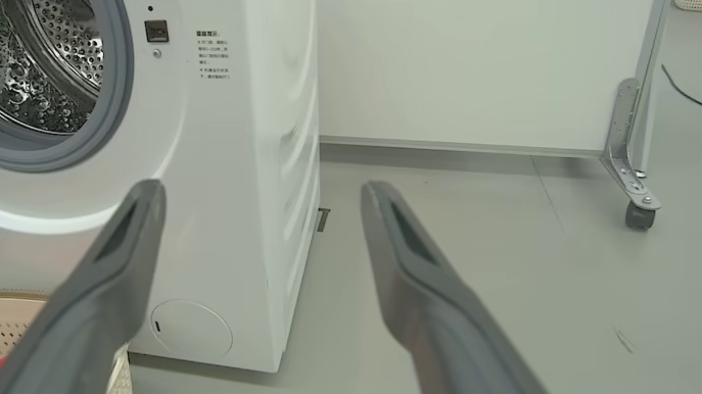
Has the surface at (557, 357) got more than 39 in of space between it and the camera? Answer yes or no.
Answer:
no
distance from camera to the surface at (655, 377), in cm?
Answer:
76.4
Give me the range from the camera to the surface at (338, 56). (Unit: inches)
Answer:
42.7
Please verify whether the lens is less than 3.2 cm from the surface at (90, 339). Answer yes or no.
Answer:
no
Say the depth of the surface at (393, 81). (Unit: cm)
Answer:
111.0
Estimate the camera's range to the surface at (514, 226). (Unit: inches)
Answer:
42.2
